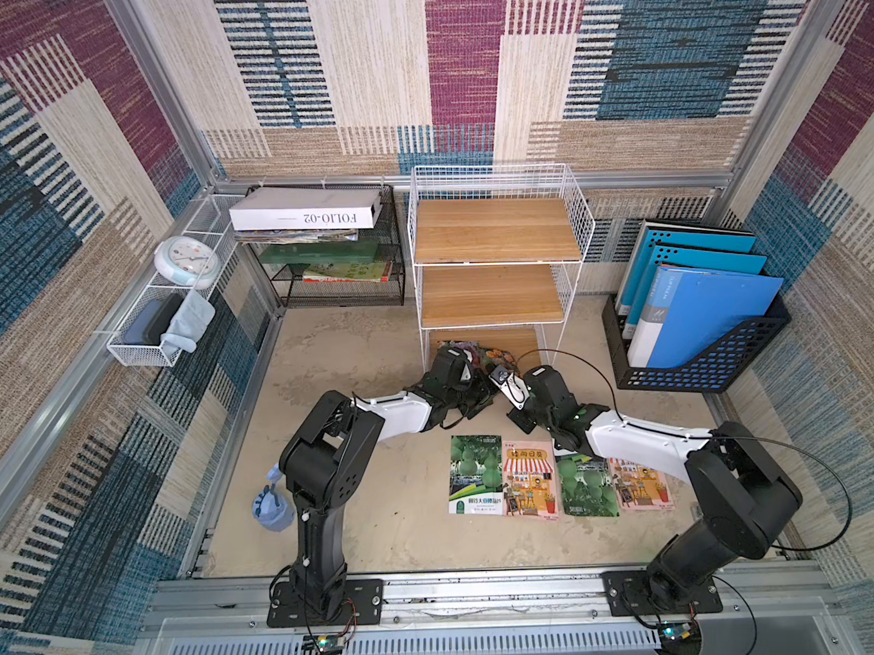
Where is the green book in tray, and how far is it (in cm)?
(362, 251), 103.3 cm
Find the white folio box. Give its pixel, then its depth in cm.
(266, 207), 80.8 cm
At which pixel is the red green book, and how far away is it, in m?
(366, 271), 1.028 m
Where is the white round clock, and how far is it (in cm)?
(187, 261), 76.0 cm
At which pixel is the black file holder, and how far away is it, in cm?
(715, 365), 94.0 cm
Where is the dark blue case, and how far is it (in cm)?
(153, 319), 66.3 cm
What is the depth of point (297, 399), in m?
1.022
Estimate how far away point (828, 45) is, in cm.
73.5
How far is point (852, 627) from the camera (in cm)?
72.5
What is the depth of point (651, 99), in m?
0.842
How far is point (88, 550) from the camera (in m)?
0.636
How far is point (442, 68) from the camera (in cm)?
78.3
